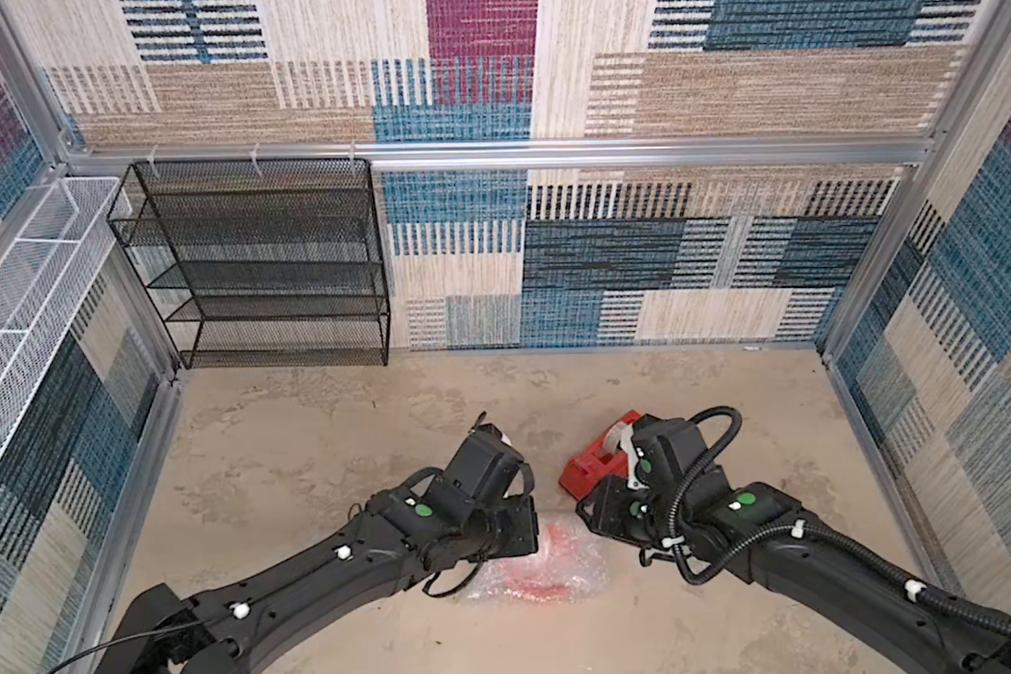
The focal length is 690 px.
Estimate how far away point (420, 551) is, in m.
0.587
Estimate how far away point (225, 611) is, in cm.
47.7
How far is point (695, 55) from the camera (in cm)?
87.4
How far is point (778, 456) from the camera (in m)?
1.090
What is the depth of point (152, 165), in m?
0.933
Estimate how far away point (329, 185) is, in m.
1.013
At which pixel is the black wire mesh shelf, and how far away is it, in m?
(255, 263), 1.118 m
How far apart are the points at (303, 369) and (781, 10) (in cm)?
86.8
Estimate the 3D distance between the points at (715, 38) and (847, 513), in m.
0.683
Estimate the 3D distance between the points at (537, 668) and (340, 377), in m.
0.595
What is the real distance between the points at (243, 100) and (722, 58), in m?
0.618
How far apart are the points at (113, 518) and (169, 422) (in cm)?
18.0
